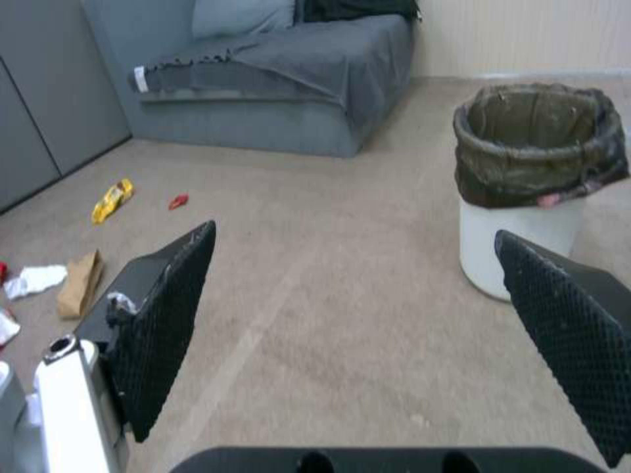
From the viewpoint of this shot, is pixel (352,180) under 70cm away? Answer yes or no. no
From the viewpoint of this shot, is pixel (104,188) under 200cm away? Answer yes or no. yes
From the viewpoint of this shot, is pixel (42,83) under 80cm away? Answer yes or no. no
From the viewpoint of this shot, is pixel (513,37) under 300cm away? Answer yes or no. yes
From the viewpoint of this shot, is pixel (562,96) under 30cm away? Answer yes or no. no
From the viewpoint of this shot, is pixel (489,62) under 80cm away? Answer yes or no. no
